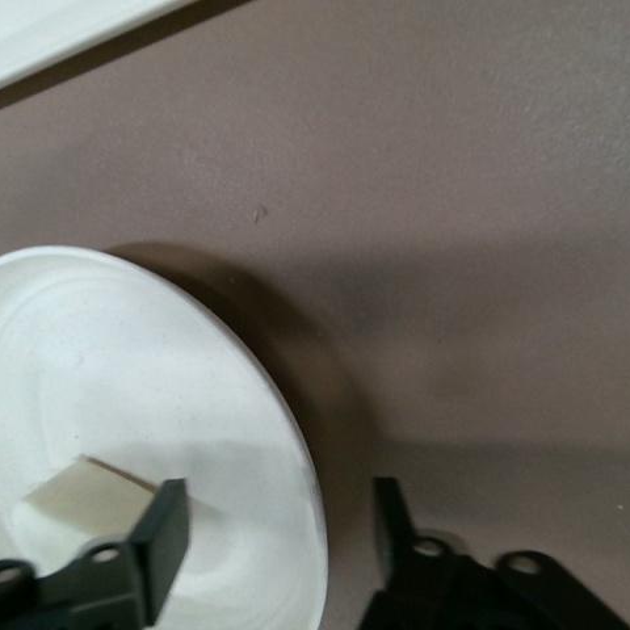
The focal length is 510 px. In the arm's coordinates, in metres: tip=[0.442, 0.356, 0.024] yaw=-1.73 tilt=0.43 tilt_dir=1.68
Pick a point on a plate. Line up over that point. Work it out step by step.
Plate: at (68, 353)
Going straight down, the gripper lands at: (299, 478)
Gap right in the image ~ -0.111 m
Gap up in the image ~ 0.032 m
Image right, in the arm's axes = (cos(yaw), sin(yaw)) = (cos(-1.73), sin(-1.73)) = (-0.159, -0.987)
Image up, in the arm's axes = (-sin(yaw), cos(yaw)) = (0.987, -0.159)
Move = gap right * image right + gap up * image up = -0.111 * (-0.159, -0.987) + 0.032 * (0.987, -0.159) = (0.049, 0.104) m
New position = tip + move = (0.442, 0.356) + (0.049, 0.104) = (0.491, 0.460) m
Distance to move = sqrt(0.049**2 + 0.104**2) = 0.115 m
Lined up to begin with (within 0.02 m)? 0.115 >= 0.02, so no
